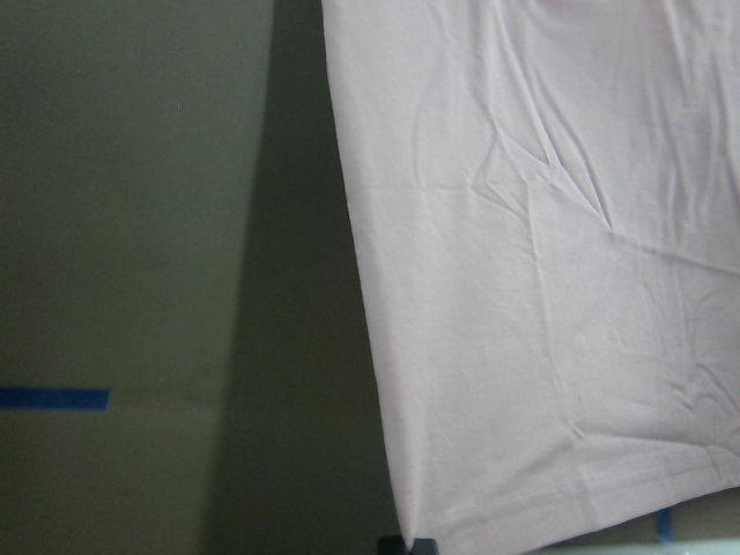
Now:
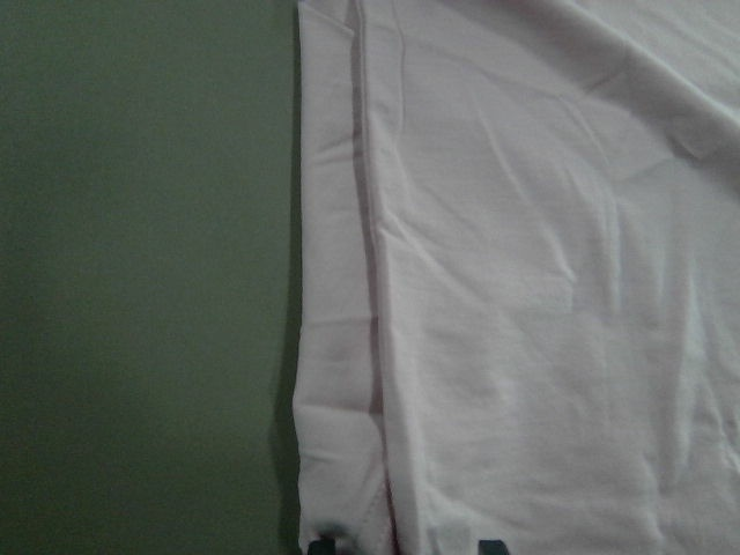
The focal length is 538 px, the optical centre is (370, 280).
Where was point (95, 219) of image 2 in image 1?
out of view
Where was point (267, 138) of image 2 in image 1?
out of view
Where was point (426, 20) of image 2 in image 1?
out of view
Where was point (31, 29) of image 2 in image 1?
out of view
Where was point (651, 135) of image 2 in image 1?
out of view
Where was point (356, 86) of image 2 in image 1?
out of view
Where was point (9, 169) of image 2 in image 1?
out of view
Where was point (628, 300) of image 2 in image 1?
out of view
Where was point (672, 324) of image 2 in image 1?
out of view
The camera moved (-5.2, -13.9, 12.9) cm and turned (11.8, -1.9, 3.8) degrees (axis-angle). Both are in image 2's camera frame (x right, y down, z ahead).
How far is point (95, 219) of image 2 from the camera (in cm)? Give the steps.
Same point in image 1: out of view, so can't triangulate
Estimated depth: about 17.7 cm
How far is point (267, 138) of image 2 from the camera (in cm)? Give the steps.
Same point in image 1: out of view, so can't triangulate
Estimated depth: about 19.4 cm
